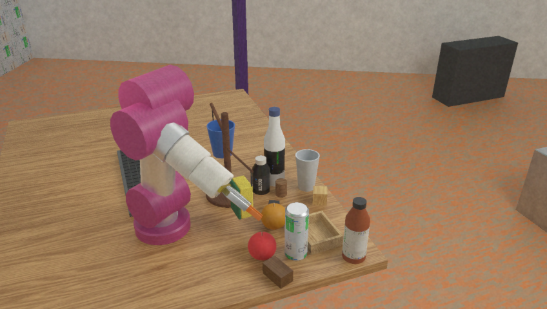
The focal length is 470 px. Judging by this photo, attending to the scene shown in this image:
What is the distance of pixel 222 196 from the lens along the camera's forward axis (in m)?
1.30

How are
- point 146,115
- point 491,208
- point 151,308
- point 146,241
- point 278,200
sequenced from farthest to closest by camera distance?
1. point 491,208
2. point 278,200
3. point 146,241
4. point 151,308
5. point 146,115

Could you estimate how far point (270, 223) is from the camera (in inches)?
45.79

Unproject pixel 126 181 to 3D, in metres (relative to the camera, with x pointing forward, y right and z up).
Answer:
(1.359, -0.422, -0.077)

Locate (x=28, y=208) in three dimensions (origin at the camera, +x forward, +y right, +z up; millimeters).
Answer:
(1275, -662, -145)

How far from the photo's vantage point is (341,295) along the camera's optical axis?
209.1 cm

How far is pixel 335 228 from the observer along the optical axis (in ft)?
3.77

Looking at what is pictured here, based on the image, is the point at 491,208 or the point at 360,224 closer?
the point at 360,224

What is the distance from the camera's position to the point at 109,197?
1319 millimetres

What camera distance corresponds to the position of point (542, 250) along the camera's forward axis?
2.35m

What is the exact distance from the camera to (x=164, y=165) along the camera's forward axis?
105.4 centimetres

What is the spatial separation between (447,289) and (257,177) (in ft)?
4.21

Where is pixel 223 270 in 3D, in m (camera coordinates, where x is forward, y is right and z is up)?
(1.071, -0.113, -0.262)

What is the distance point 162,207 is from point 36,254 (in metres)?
0.32

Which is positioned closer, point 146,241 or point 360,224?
point 360,224

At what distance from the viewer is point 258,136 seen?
1.64 meters

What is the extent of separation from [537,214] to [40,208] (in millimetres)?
2370

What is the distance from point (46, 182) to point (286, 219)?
30.44 inches

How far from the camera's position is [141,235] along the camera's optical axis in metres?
1.14

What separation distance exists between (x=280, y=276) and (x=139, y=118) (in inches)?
17.35

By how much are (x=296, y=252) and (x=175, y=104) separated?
429 mm

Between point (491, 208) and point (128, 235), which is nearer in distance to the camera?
point (128, 235)

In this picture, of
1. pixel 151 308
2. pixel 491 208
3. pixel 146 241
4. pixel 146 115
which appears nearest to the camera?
pixel 146 115
